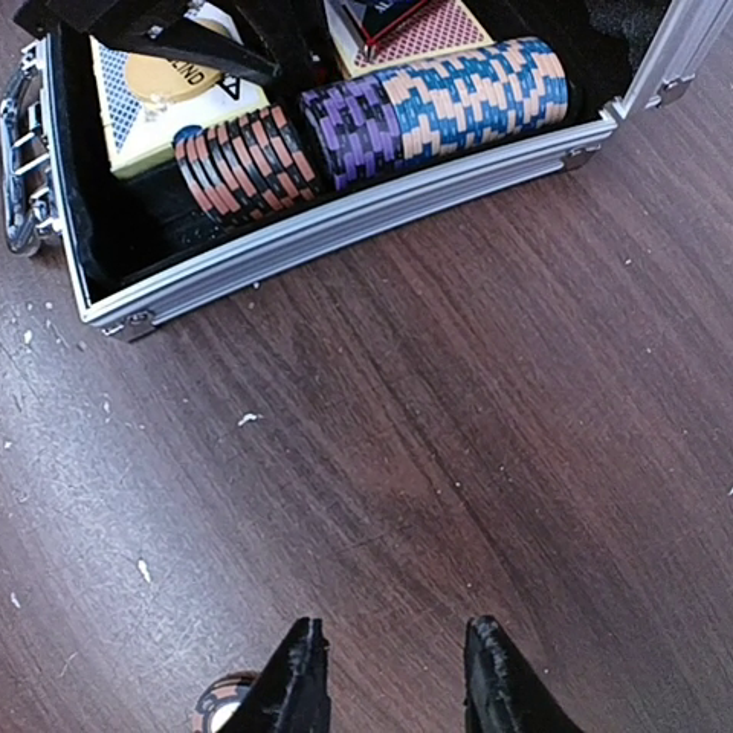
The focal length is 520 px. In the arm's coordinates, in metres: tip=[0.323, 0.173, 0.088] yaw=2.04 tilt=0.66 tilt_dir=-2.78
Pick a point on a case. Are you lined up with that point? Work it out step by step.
Case: pixel (129, 220)
Going straight down, the gripper lands at: (379, 577)
Offset right in the picture ~ -0.092 m
Offset up in the picture ~ 0.124 m
Picture right, in the arm's axes = (cos(yaw), sin(yaw)) = (cos(2.04), sin(2.04)) = (-0.452, 0.892)
Picture up, in the arm's axes = (-sin(yaw), cos(yaw)) = (-0.892, -0.452)
Move = offset right * picture right + offset up * picture up = -0.092 * (-0.452, 0.892) + 0.124 * (-0.892, -0.452) = (-0.069, -0.138) m
Target = tip + move = (0.323, 0.173) + (-0.069, -0.138) = (0.254, 0.035) m
Length of the move = sqrt((-0.069)**2 + (-0.138)**2) = 0.154 m
Lined up (within 0.02 m)? 0.154 >= 0.02, so no
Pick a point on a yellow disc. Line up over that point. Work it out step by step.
Yellow disc: pixel (156, 80)
Going straight down, the gripper lands at: (379, 577)
Offset right in the picture ~ -0.088 m
Offset up in the picture ~ 0.179 m
Picture right, in the arm's axes = (cos(yaw), sin(yaw)) = (cos(2.04), sin(2.04)) = (-0.452, 0.892)
Picture up, in the arm's axes = (-sin(yaw), cos(yaw)) = (-0.892, -0.452)
Move = offset right * picture right + offset up * picture up = -0.088 * (-0.452, 0.892) + 0.179 * (-0.892, -0.452) = (-0.120, -0.159) m
Target = tip + move = (0.323, 0.173) + (-0.120, -0.159) = (0.203, 0.014) m
Length of the move = sqrt((-0.120)**2 + (-0.159)**2) = 0.199 m
Lined up before moving (within 0.02 m)? 0.199 >= 0.02, so no
